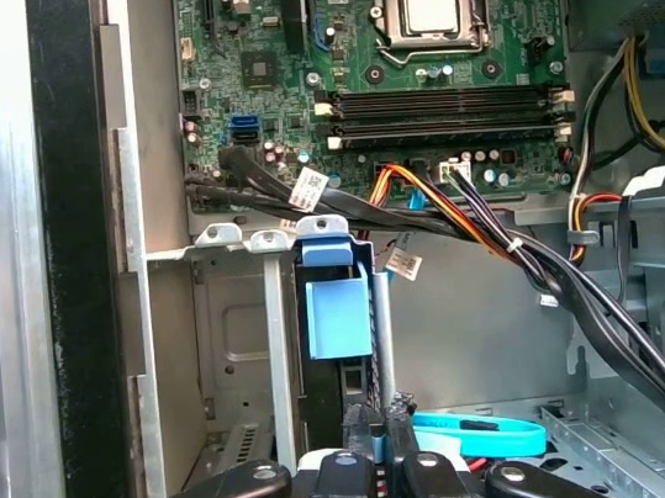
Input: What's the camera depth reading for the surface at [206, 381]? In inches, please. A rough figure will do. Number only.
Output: 12
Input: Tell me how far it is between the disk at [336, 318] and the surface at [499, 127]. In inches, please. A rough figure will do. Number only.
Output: 8
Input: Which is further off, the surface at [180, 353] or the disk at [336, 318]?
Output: surface at [180, 353]
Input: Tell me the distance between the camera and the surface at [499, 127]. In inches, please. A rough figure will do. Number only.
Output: 12
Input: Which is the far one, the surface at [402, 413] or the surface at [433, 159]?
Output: surface at [433, 159]
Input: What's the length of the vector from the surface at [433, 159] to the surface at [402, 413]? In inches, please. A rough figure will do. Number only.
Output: 7
